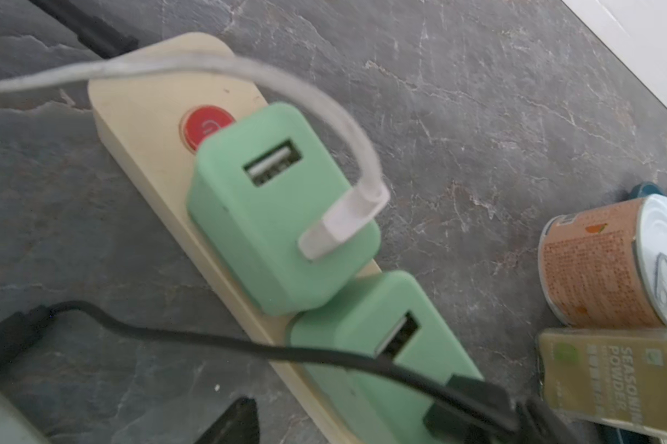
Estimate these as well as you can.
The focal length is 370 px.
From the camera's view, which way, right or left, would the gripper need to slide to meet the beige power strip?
left
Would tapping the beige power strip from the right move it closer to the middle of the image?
no
